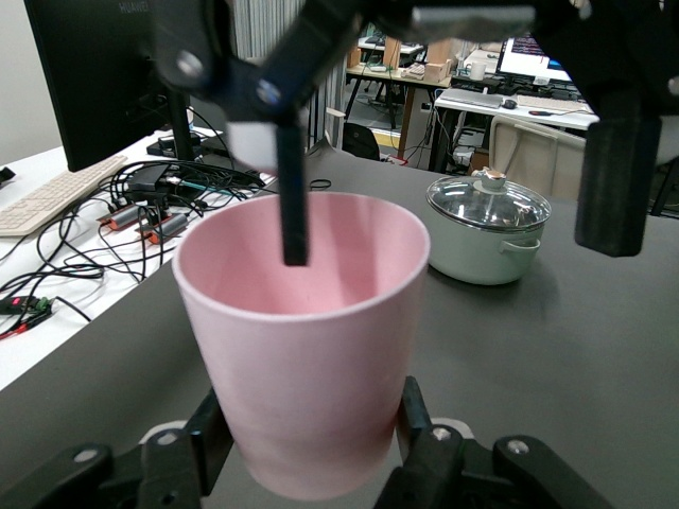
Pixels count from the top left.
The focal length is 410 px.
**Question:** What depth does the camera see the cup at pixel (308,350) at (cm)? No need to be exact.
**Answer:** 9 cm

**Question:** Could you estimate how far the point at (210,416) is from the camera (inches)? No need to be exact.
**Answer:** 5 in

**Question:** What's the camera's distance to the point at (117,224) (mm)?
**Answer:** 886 mm

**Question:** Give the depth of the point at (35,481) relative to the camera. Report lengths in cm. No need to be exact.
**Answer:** 10 cm

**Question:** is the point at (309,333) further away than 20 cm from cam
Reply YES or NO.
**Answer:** NO

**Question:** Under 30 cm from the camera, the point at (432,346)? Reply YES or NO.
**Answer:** NO

